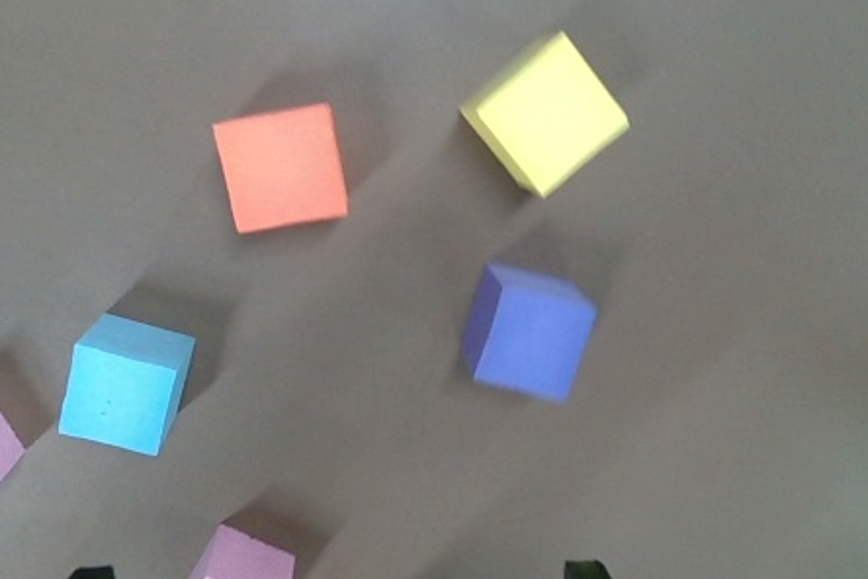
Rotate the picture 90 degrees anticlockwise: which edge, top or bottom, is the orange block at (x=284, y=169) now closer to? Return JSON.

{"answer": "bottom"}

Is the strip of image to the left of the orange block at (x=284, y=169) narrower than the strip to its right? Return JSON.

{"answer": "yes"}

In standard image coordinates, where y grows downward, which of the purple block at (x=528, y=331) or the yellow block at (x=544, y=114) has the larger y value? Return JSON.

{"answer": "the purple block"}

